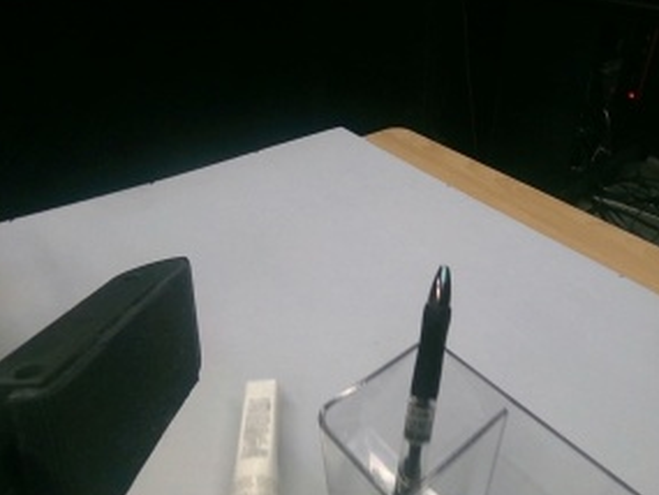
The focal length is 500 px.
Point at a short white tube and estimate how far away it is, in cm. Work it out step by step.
Pixel: (255, 468)
Opposite edges: (239, 449), (276, 449)
Apparent span = 276 − 239 = 37 px
Real span ≈ 1.9 cm
Depth = focal length × real span ÷ apparent span = 500 × 1.9 ÷ 37 = 25.7 cm
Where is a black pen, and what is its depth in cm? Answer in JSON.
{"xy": [426, 380], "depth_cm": 20.5}
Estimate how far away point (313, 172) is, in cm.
56.0
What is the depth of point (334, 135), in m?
0.64
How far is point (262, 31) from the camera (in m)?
1.03
